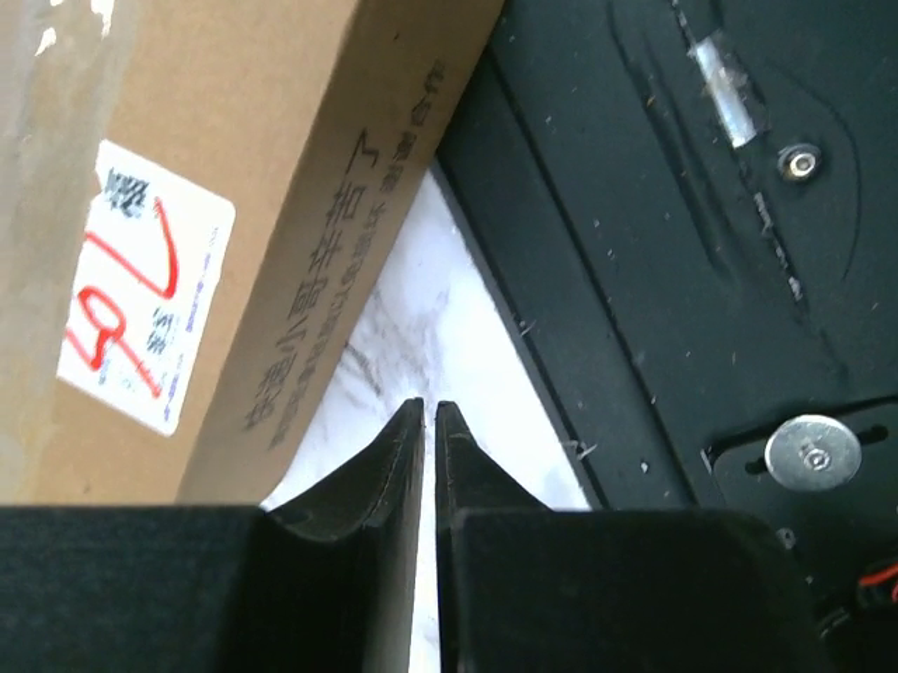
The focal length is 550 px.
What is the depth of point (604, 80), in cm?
19.0
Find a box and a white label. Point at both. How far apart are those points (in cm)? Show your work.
Box: at (275, 126), depth ~ 12.9 cm
White label: at (157, 234), depth ~ 14.6 cm
Gap in the image plane ~ 4.3 cm
Depth gap = 14.6 - 12.9 = 1.7 cm
Total distance = sqrt(gap in the image plane**2 + depth gap**2) = sqrt(4.3**2 + 1.7**2) = 4.6 cm
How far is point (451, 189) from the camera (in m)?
0.217
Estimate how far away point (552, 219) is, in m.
0.208
